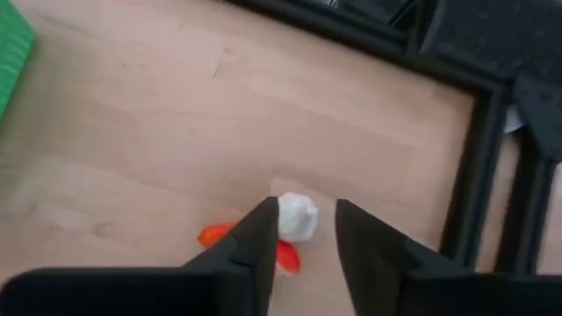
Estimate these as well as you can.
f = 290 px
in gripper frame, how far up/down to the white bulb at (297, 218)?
5.4 centimeters down
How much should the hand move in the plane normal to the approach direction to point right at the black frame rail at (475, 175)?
15.0 centimeters right, 3.9 centimeters down
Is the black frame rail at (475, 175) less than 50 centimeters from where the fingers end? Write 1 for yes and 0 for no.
1
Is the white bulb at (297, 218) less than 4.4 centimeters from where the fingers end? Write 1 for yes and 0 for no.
0
